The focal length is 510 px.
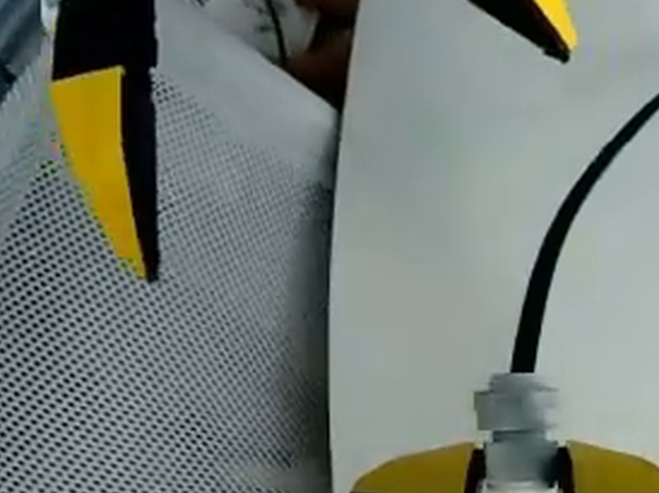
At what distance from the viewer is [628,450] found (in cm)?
15.4

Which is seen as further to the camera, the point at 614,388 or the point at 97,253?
the point at 97,253

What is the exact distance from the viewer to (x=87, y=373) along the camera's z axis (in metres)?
0.20

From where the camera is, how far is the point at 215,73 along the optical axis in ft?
0.87

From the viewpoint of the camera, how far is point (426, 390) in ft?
0.67

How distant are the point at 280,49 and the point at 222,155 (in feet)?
1.46

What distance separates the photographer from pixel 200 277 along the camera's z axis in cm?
24.2

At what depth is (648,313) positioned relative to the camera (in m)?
0.17

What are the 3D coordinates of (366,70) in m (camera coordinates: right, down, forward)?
(0.020, -0.113, 0.318)

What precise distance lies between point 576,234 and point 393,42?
0.626 feet

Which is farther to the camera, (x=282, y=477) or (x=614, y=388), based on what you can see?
(x=282, y=477)

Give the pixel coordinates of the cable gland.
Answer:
(520,410)

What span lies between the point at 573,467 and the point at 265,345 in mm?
179

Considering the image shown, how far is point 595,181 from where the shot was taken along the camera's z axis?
207 mm

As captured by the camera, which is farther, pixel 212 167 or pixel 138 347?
pixel 212 167

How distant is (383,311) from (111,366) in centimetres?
12.7

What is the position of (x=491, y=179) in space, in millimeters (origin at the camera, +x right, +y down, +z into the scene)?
(78, -33, 236)

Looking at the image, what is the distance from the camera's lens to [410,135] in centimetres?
27.4
